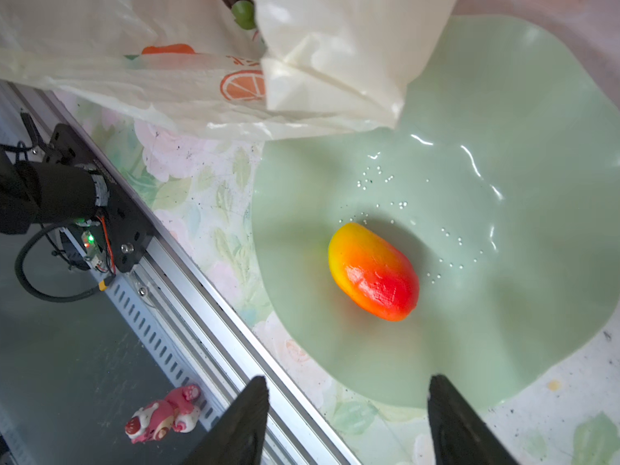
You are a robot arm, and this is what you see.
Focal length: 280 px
If the robot picked up the plastic bag located at (64, 31), it would carry it to the pale green dish located at (507, 161) by moving it to the right in the frame.
Toward the pale green dish located at (507, 161), the plastic bag located at (64, 31) must move in the image in this vertical direction: down.
